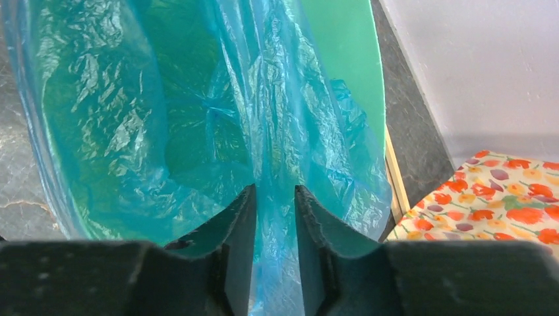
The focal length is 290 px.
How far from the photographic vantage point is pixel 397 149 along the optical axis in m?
0.606

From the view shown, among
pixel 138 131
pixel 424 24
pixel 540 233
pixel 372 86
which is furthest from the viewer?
pixel 424 24

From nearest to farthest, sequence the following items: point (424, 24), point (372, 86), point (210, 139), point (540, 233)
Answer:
1. point (372, 86)
2. point (210, 139)
3. point (540, 233)
4. point (424, 24)

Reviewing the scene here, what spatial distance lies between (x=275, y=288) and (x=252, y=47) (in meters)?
0.132

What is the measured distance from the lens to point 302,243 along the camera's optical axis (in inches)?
4.01

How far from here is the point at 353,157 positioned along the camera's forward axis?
0.604 feet

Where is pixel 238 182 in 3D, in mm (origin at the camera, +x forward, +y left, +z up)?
(222, 30, -18)

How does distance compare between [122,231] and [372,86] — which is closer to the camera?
[122,231]

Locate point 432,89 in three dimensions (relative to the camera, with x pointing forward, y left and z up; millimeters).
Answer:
(641, -350, 158)

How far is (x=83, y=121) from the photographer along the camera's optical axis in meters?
0.131

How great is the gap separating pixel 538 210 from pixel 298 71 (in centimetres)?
51.1

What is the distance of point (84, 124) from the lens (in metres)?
0.132

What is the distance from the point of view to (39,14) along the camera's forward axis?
119 mm

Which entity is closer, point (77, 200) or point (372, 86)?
point (77, 200)

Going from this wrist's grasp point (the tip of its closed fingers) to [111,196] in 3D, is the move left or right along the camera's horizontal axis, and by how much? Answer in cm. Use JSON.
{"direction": "left", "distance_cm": 8.2}

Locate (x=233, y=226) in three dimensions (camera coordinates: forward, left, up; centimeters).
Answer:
(8.8, 1.4, -2.1)

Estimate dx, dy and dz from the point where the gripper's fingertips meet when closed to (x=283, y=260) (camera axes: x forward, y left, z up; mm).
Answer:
(1, -4, -37)

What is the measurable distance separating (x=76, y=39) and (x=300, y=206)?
122 mm

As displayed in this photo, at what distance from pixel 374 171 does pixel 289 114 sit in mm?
75

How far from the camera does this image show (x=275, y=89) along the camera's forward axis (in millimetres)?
152

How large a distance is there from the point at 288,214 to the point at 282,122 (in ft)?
0.162

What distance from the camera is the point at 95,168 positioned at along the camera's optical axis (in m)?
0.137

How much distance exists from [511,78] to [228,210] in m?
0.632

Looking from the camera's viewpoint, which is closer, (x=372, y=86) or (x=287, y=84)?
(x=287, y=84)

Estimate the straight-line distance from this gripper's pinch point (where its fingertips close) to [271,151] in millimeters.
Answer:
21

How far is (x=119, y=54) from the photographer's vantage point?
13.4 centimetres

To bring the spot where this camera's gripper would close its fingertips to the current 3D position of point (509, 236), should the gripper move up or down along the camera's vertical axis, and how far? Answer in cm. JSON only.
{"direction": "down", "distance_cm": 10.3}
